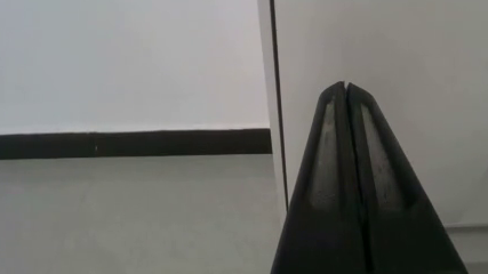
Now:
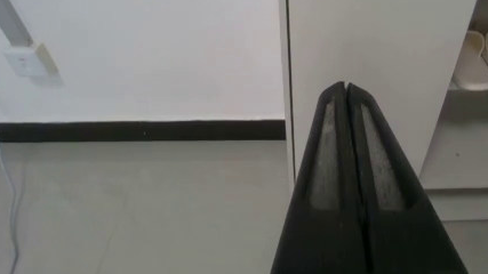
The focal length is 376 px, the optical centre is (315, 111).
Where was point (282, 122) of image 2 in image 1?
[268, 132]
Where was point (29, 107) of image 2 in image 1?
out of view
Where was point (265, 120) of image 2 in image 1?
[248, 129]
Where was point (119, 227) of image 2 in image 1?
out of view
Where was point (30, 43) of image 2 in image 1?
out of view
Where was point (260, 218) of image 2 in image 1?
[241, 264]
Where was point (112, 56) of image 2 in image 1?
[37, 46]
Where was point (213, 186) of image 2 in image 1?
[180, 218]
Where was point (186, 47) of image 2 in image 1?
[137, 33]
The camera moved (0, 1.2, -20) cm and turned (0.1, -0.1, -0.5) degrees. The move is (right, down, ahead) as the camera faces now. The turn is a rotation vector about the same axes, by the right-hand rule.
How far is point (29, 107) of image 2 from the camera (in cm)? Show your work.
Match in image 1: out of view, so can't triangulate
Depth by eye: about 82.5 cm
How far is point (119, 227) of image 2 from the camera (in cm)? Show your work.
Match in image 1: out of view, so can't triangulate
Depth by eye: about 75.0 cm
